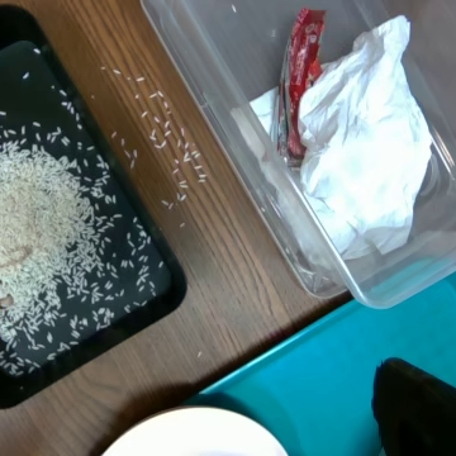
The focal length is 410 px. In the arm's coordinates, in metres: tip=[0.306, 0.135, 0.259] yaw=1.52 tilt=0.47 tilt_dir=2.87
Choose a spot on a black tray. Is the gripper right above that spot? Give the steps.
Black tray: at (3, 36)
Going straight down, the gripper lands at: (145, 269)
Error right in the picture: about -0.118 m
Error up in the picture: about 0.190 m
Picture right, in the arm's axes = (cos(yaw), sin(yaw)) = (cos(1.52), sin(1.52)) = (0.051, 0.999)
Picture up, in the arm's axes = (-sin(yaw), cos(yaw)) = (-0.999, 0.051)
Move = error right * picture right + error up * picture up = -0.118 * (0.051, 0.999) + 0.190 * (-0.999, 0.051) = (-0.196, -0.108) m
New position = tip + move = (0.306, 0.135) + (-0.196, -0.108) = (0.110, 0.027) m
Length of the move = sqrt((-0.196)^2 + (-0.108)^2) = 0.224 m
Lined up (within 0.02 m)? 0.224 >= 0.02, so no
